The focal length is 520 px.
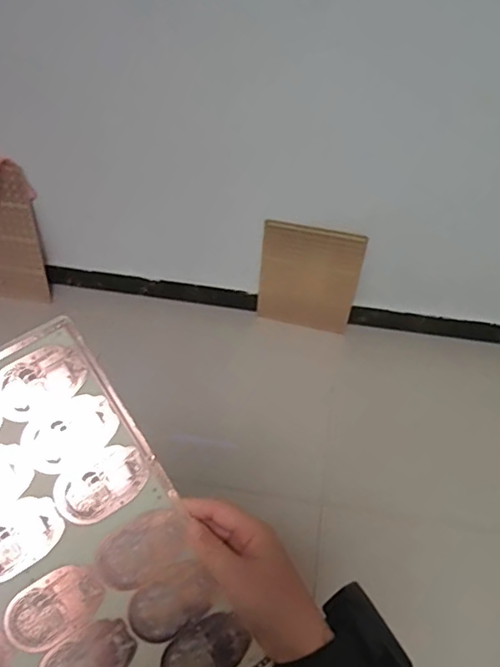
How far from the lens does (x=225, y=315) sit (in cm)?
184.5

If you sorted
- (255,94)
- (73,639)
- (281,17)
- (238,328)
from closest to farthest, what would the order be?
(73,639) < (281,17) < (255,94) < (238,328)

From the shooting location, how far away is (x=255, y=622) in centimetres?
34.5

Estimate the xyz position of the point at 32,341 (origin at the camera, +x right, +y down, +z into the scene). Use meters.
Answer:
(-0.166, 0.006, 0.393)

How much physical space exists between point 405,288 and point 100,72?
3.524ft

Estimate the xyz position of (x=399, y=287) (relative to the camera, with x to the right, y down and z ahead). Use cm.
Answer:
(47.8, -14.2, 170.8)

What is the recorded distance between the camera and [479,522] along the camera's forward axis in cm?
169.9

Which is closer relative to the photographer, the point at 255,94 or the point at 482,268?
the point at 255,94

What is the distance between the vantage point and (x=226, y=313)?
6.047 ft

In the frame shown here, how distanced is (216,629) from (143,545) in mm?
84

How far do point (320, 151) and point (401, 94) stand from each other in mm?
242

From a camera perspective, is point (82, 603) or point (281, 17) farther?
point (281, 17)

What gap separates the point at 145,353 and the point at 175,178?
2.163ft

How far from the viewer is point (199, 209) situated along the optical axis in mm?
1671

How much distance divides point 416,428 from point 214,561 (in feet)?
5.427

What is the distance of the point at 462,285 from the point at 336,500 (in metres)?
0.868

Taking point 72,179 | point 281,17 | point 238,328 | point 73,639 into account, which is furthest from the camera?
point 238,328

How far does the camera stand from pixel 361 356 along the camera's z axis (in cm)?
190.5

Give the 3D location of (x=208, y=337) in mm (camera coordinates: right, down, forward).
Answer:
(-153, 20, 1902)

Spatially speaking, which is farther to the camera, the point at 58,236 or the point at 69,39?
the point at 58,236

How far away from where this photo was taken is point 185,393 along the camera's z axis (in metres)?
1.983

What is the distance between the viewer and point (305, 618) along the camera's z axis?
33.8 cm

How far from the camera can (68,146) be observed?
4.997 feet
